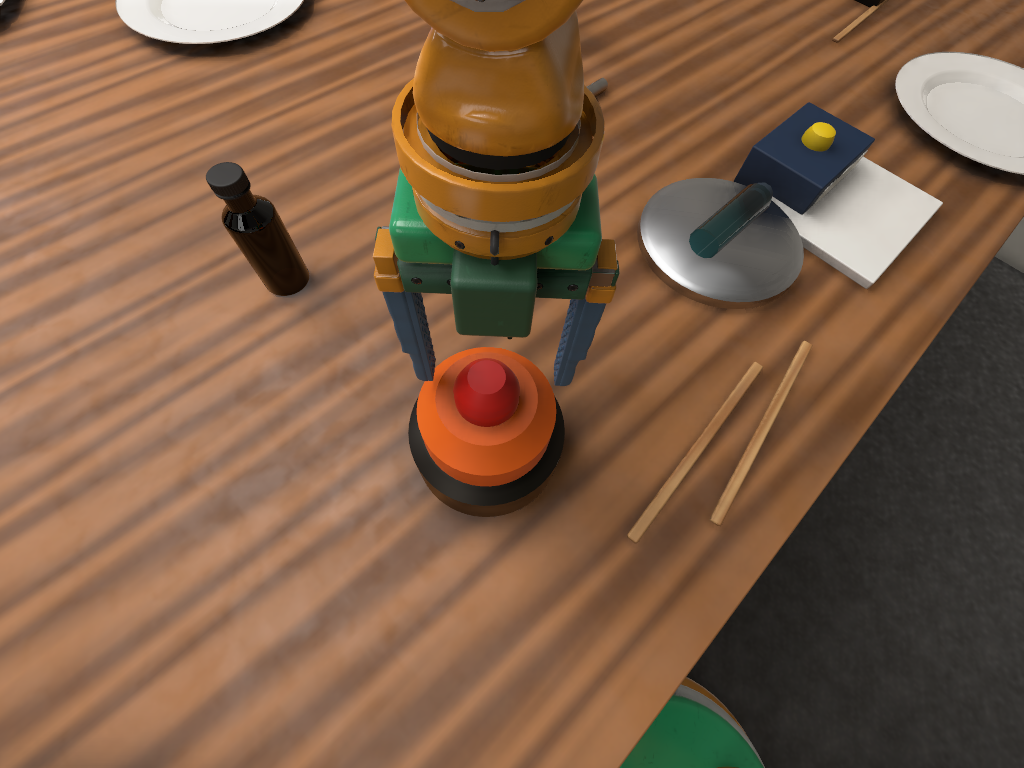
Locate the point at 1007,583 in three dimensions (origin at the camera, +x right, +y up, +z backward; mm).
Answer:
(1178, -474, -1112)

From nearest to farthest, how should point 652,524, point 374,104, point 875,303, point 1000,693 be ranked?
point 652,524 → point 875,303 → point 374,104 → point 1000,693

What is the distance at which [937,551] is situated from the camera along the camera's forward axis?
3.732ft

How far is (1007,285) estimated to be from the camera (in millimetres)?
1522

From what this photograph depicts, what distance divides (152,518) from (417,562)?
0.707 ft

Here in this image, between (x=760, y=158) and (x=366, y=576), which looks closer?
(x=366, y=576)

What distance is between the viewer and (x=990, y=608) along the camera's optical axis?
108.6 cm

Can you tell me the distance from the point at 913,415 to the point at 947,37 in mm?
946

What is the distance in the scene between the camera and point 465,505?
353 mm

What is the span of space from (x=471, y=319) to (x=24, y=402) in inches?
18.54

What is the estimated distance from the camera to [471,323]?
0.623 feet

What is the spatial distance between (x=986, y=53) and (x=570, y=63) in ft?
3.37

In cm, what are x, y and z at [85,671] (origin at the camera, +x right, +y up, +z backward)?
(-29.8, -20.1, -32.7)

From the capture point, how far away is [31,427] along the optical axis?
401 millimetres

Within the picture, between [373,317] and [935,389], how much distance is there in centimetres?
160.9

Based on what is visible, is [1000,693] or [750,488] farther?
[1000,693]

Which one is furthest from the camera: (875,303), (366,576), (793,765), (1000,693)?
(1000,693)

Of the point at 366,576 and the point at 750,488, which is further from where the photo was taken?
the point at 750,488

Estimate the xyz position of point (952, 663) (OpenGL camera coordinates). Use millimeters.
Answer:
(972, -617, -1032)

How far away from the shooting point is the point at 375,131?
586mm

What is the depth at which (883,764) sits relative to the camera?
94.7 cm

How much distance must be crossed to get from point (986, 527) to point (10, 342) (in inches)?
72.92

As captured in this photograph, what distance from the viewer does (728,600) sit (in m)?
0.36
